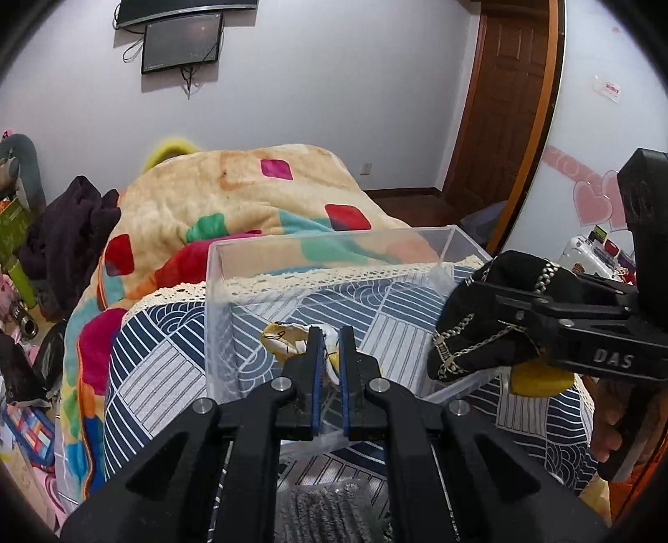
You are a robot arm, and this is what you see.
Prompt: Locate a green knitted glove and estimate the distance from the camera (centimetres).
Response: no green knitted glove in view

Prompt: Given the spot at pixel (413, 56) and the spot at pixel (206, 185), return the one closer to the camera.
Response: the spot at pixel (206, 185)

Prompt: Estimate depth: the spot at pixel (214, 109). Roughly is fine.
Response: 105 centimetres

Prompt: camera distance: the spot at pixel (465, 224) less than the black cloth seen at (472, 330)? (yes/no)
Response: no

Prompt: From the camera's point of view, which is nearer: the spot at pixel (180, 314) or the colourful blanket seen at (251, 196)?
Response: the spot at pixel (180, 314)

